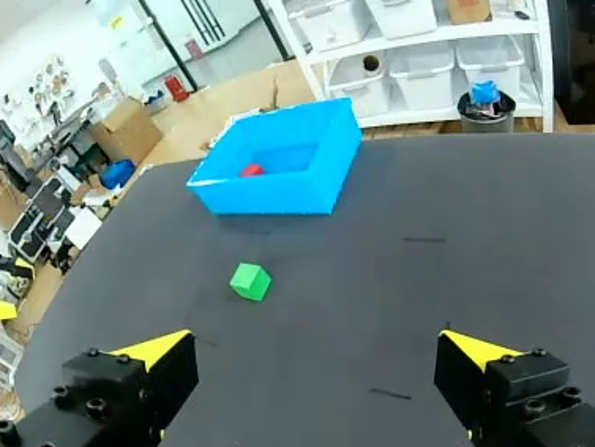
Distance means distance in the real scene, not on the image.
Input: Could you work out the distance between the spot at (458, 33) and the spot at (234, 255)?
Output: Around 1226 millimetres.
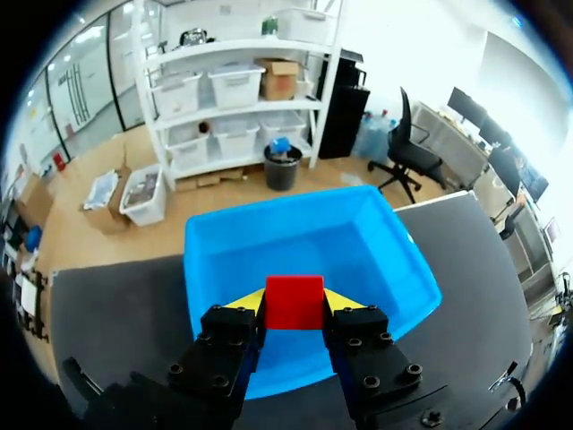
Input: Could you work out the distance between the spot at (410, 337) and the spot at (341, 219)?
Output: Around 194 millimetres.
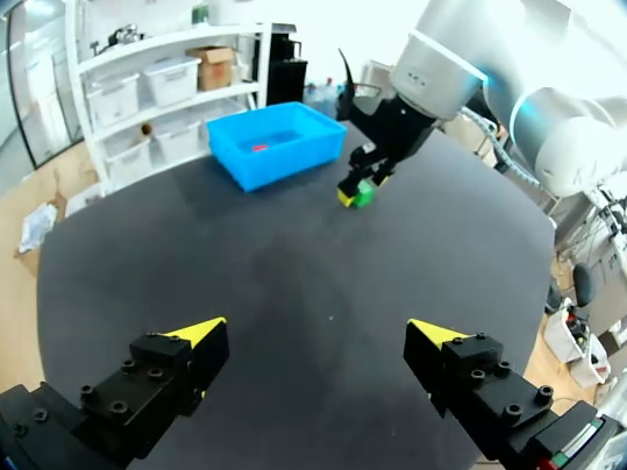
Input: Could you work out the distance between the spot at (306, 144) and the spot at (273, 58)?
Output: Around 1579 millimetres.
